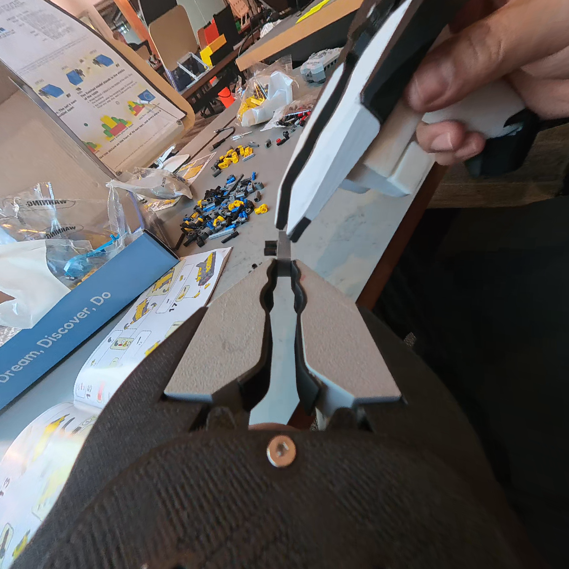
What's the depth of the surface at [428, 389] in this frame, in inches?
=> 2.6 inches.
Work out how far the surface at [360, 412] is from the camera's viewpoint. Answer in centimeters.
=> 6.1 centimeters.
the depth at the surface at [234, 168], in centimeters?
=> 43.4 centimeters.
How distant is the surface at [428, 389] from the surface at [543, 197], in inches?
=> 47.4 inches.
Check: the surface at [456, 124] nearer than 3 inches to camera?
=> Nope.
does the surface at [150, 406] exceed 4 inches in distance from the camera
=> Nope.
